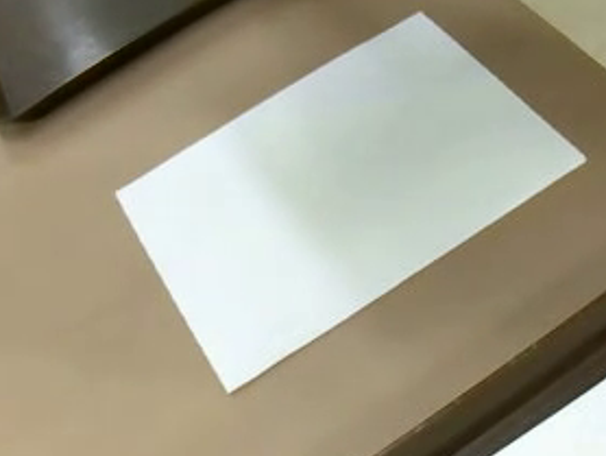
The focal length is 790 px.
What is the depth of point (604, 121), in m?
0.56
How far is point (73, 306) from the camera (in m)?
0.55
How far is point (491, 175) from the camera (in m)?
0.55
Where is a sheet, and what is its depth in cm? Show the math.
Position in the image: (280, 225)
Edges: (171, 293), (503, 84)
Span in the image = √((503 - 171)² + (293 - 84)²) = 392 px
Actual span ≈ 29.4 cm
Depth = focal length × actual span / span in the image = 790 × 29.4 / 392 = 59.2 cm
